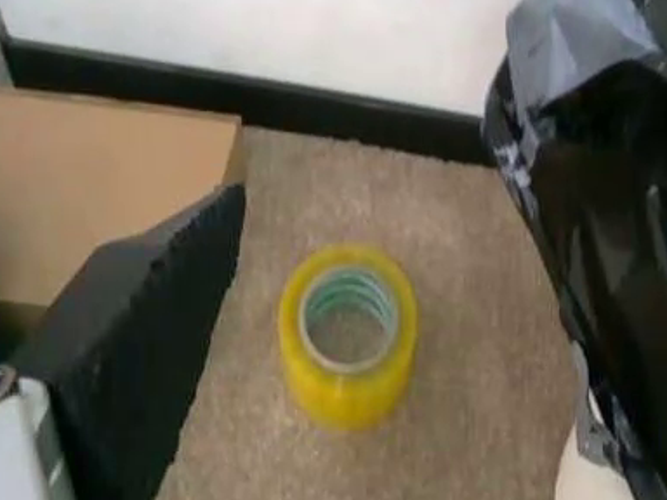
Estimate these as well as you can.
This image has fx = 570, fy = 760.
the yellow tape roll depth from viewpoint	466 millimetres
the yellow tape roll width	117 millimetres
